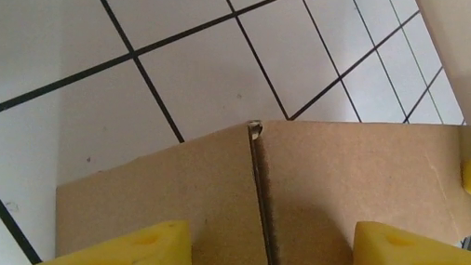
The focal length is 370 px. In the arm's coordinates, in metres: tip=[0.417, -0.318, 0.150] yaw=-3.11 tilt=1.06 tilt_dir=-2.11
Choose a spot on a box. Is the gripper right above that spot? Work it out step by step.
Box: pixel (272, 195)
Where the gripper would land: (270, 239)
Gap right in the picture ≈ -0.012 m
Gap up in the picture ≈ 0.009 m
Picture right, in the arm's axes = (cos(yaw), sin(yaw)) = (cos(-3.11), sin(-3.11)) = (-1.000, -0.032)
Picture up, in the arm's axes = (-sin(yaw), cos(yaw)) = (0.032, -1.000)
Move = gap right * picture right + gap up * picture up = -0.012 * (-1.000, -0.032) + 0.009 * (0.032, -1.000) = (0.012, -0.009) m
New position = tip + move = (0.417, -0.318) + (0.012, -0.009) = (0.429, -0.327) m
Length of the move = sqrt(0.012^2 + (-0.009)^2) = 0.015 m
Lined up (within 0.02 m)? 0.015 < 0.02, so yes
